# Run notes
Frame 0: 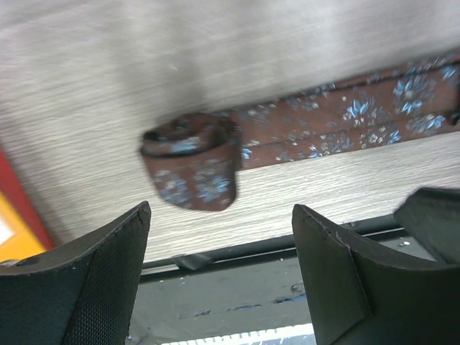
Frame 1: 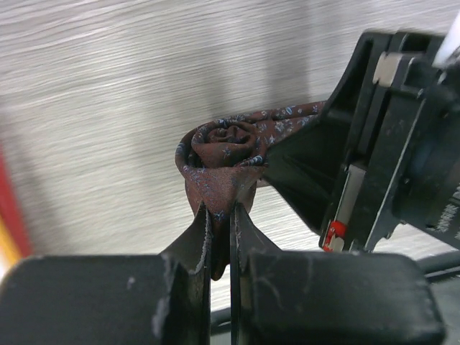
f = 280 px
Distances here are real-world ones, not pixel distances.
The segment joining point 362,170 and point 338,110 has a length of 3.2 cm.
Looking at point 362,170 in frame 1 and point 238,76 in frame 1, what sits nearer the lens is point 362,170 in frame 1.
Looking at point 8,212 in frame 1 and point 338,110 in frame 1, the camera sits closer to point 338,110 in frame 1.
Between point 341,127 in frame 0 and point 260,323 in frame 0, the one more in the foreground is point 341,127 in frame 0.
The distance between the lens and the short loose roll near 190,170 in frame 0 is 17.3 cm.
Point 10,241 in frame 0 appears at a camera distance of 20.9 cm.
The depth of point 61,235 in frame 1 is 24.1 cm.
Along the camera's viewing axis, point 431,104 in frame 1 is 9.6 cm out.
